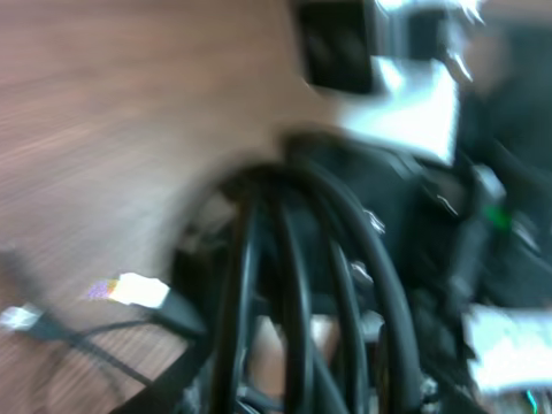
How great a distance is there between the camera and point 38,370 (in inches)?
9.65

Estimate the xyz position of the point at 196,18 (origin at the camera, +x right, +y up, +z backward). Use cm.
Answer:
(-10.0, 23.9, -48.2)

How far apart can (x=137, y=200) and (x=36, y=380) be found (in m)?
0.15

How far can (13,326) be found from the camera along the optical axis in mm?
244

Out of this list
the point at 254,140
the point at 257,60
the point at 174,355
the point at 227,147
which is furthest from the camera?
the point at 257,60

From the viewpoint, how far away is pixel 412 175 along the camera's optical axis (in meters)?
0.14

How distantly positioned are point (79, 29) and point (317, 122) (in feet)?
1.23

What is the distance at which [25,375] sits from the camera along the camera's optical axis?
0.787 ft

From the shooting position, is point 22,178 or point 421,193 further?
point 22,178

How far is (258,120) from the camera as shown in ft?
1.66

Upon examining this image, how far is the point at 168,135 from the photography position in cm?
38.6

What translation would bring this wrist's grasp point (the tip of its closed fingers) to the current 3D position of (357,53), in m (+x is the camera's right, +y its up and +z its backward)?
(0.022, 0.091, -0.042)

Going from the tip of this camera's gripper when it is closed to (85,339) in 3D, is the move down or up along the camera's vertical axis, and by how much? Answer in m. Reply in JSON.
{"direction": "down", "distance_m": 0.058}

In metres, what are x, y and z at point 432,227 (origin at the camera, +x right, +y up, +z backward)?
(0.065, -0.008, -0.149)

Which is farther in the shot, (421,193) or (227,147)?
(227,147)

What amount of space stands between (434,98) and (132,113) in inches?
11.76

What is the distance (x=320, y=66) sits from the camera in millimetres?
149

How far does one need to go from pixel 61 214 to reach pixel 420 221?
0.26m

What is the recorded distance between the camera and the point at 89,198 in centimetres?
30.6

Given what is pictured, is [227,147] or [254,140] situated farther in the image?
[254,140]

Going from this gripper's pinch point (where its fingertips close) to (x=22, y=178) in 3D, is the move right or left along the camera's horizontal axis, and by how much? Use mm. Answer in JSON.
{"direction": "left", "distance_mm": 185}

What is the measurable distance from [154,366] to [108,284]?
7.3 cm

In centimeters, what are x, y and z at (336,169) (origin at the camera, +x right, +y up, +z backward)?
(2.3, 1.4, -14.1)

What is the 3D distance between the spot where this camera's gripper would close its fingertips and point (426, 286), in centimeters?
7.8

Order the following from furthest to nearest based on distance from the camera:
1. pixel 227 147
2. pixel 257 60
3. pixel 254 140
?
pixel 257 60, pixel 254 140, pixel 227 147

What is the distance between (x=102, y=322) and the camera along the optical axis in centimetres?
28.2

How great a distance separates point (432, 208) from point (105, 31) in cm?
36.1
